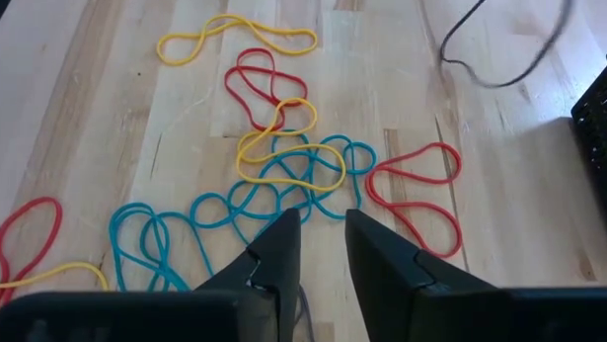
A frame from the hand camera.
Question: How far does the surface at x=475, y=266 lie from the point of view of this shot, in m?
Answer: about 0.208 m

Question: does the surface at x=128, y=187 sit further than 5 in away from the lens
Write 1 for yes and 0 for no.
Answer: 1

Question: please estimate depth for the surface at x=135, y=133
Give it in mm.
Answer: about 231 mm

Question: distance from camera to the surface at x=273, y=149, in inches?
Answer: about 9.1 in

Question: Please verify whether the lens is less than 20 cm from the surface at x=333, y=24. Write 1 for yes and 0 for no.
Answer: 0

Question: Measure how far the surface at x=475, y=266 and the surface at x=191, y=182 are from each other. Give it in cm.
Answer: about 19.5 cm

